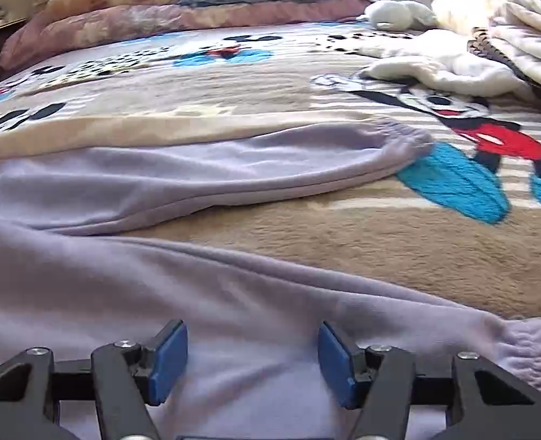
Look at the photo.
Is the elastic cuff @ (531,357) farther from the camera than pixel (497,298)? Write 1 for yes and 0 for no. 0
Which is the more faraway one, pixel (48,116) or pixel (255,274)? Pixel (48,116) is the farther one.
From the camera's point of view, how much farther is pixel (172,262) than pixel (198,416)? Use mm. Estimated 59 mm.
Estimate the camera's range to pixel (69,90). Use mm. Depth: 617 mm.
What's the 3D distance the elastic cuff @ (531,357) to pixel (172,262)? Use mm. My estimate is 162 mm.
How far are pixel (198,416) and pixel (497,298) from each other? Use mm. It's about 141 mm.
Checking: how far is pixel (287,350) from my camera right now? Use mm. Roughly 155 mm.
